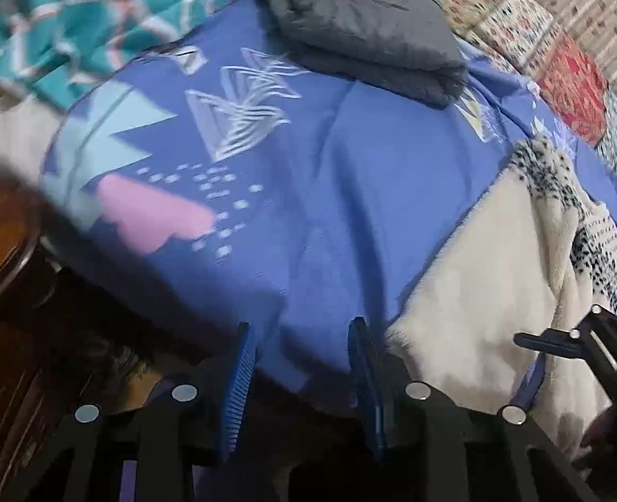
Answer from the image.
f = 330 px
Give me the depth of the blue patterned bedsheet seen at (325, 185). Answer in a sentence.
I'd estimate 9.5 inches.
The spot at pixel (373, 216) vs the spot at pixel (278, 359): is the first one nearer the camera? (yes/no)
no
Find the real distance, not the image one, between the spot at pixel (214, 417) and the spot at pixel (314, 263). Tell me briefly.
About 5.7 inches apart.
